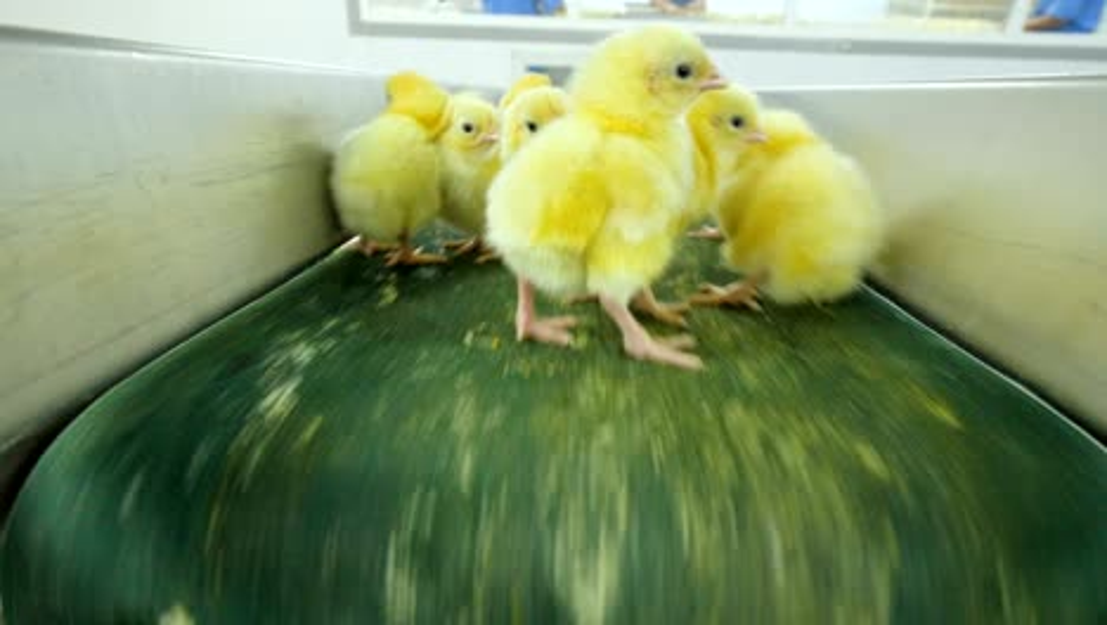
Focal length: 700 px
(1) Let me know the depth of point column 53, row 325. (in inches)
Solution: Somewhere near 7.0 in.
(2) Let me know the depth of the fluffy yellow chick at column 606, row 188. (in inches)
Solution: Somewhere near 8.2 in.
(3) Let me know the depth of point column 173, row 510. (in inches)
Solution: Somewhere near 6.2 in.
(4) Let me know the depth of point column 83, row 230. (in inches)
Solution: Somewhere near 7.2 in.
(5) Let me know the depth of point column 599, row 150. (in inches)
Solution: Somewhere near 8.2 in.
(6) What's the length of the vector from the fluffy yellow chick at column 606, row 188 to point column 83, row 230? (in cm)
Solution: That's roughly 14.1 cm.
